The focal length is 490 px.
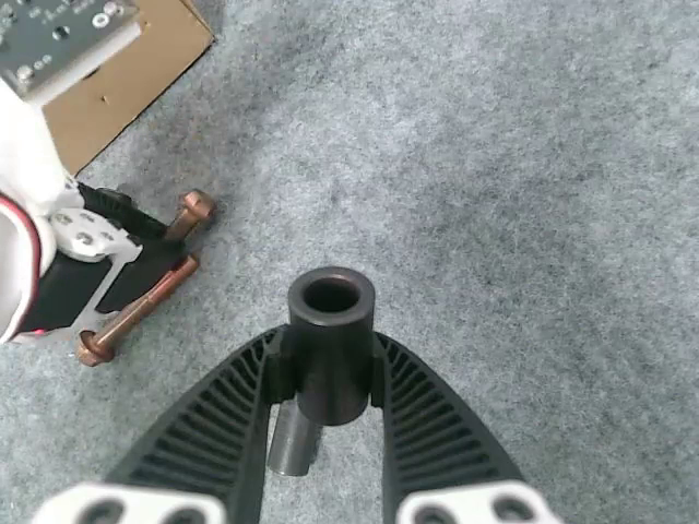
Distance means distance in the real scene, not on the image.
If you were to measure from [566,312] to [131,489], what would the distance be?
168mm

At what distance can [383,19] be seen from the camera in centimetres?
25.3

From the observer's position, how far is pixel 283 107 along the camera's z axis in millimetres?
260

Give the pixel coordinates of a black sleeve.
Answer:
[330,311]

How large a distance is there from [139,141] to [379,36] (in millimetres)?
149

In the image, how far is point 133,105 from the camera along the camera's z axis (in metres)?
0.281

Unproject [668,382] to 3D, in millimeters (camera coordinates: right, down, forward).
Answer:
(112, 44, 180)

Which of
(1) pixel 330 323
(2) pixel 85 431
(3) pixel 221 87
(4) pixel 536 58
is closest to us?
(1) pixel 330 323

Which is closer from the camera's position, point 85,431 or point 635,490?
point 635,490

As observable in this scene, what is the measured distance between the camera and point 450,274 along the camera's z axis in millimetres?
213

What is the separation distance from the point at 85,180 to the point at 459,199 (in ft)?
0.720

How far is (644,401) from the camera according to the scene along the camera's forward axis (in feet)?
0.594

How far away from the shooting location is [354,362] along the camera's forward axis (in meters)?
0.115

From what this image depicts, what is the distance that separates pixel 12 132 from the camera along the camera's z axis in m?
0.135

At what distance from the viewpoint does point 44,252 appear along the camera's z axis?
5.96 inches

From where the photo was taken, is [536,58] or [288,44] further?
[288,44]

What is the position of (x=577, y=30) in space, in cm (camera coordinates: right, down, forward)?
(9.7, -10.4, 22.0)

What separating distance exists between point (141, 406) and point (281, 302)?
88 millimetres
